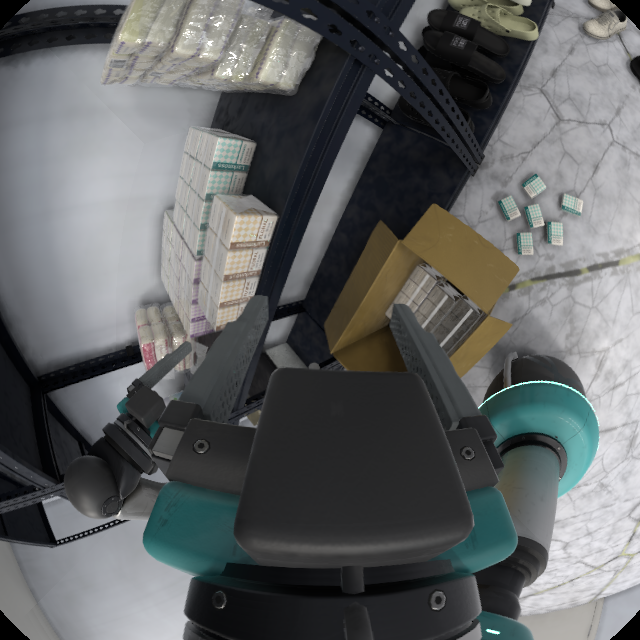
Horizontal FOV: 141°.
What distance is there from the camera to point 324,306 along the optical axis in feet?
3.727

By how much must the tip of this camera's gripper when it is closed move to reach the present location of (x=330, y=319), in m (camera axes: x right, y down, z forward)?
(0.027, 0.004, 0.664)

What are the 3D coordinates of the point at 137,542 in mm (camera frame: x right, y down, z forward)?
(-1165, 1421, 923)

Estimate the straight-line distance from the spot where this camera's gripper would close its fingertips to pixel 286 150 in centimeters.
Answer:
25.9

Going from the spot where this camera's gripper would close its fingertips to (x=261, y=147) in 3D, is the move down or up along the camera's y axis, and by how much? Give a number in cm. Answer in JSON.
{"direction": "up", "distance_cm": 25.4}

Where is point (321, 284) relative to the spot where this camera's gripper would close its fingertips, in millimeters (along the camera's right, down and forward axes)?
(0, -147, 949)

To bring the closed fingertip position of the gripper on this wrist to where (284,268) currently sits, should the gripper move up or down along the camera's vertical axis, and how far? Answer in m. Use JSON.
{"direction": "up", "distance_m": 0.077}

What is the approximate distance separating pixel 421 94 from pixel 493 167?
0.501 meters

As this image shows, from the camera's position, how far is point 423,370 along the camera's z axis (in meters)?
0.108

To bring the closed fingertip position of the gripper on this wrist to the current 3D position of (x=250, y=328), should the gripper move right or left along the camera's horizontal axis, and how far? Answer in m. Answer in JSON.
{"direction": "left", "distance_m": 0.041}

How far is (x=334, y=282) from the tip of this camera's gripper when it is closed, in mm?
909

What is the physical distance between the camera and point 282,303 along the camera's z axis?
1.177 m

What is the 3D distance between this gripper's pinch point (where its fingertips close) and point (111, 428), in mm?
249

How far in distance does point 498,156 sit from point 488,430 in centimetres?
89.7

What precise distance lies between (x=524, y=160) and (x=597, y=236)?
32.0 cm

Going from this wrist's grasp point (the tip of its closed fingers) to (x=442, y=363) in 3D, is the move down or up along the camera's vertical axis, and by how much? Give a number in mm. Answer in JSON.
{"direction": "down", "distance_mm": 25}

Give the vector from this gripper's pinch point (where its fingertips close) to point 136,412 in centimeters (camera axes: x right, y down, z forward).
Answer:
(-19.4, 10.1, 4.0)

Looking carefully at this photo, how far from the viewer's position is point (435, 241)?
0.512 m

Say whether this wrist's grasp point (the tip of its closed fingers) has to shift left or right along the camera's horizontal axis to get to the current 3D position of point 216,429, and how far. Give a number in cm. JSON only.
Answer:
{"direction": "left", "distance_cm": 3.3}

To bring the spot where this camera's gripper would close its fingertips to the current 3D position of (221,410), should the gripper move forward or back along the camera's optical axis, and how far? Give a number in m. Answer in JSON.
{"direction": "back", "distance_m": 0.083}
